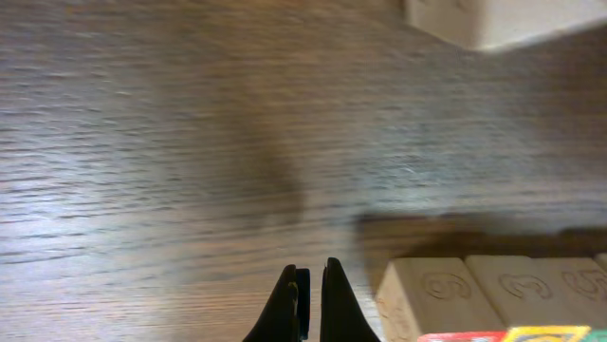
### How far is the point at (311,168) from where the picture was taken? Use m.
0.095 metres

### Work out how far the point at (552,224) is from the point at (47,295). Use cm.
19.5 centimetres

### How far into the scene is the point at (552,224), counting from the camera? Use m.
0.119 metres

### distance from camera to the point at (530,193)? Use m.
0.109 metres

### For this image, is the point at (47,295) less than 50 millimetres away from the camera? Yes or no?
no

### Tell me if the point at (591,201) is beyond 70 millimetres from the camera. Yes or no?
yes

